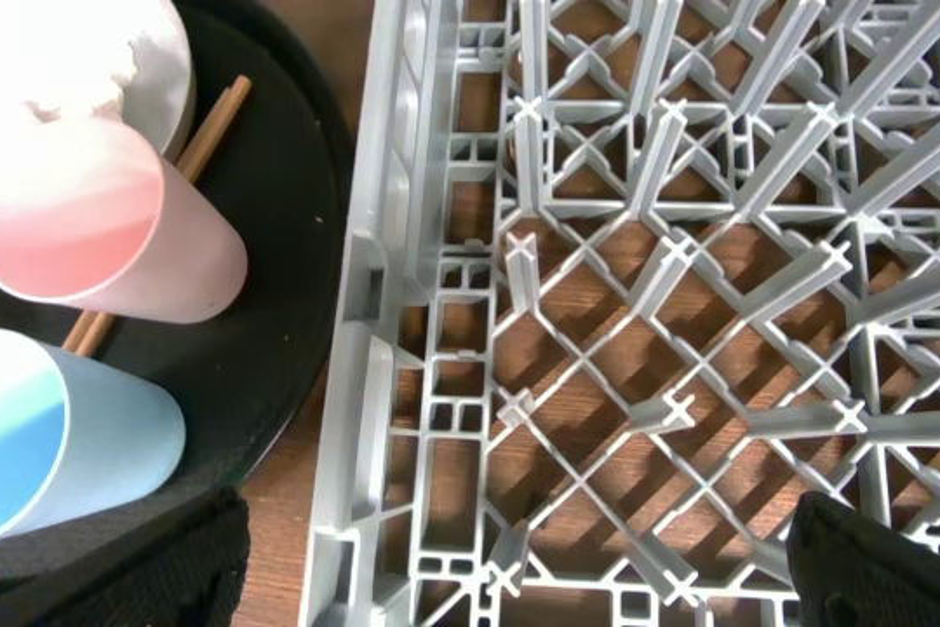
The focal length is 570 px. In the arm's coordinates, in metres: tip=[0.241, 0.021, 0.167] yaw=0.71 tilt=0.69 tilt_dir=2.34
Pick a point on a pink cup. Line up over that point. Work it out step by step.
Pink cup: at (100, 235)
Spot straight below the gripper: (533, 481)
Gap right in the picture ≈ -0.204 m
Gap up in the picture ≈ 0.109 m
Picture right, in the arm's axes = (cos(yaw), sin(yaw)) = (cos(0.71), sin(0.71)) = (0.758, 0.652)
Picture up, in the arm's axes = (-sin(yaw), cos(yaw)) = (-0.652, 0.758)
Move = gap right * picture right + gap up * picture up = -0.204 * (0.758, 0.652) + 0.109 * (-0.652, 0.758) = (-0.226, -0.050) m
Target = tip + move = (0.241, 0.021) + (-0.226, -0.050) = (0.015, -0.029) m
Distance to move = sqrt((-0.226)^2 + (-0.050)^2) = 0.231 m
Lined up already (within 0.02 m)? 0.231 >= 0.02, so no
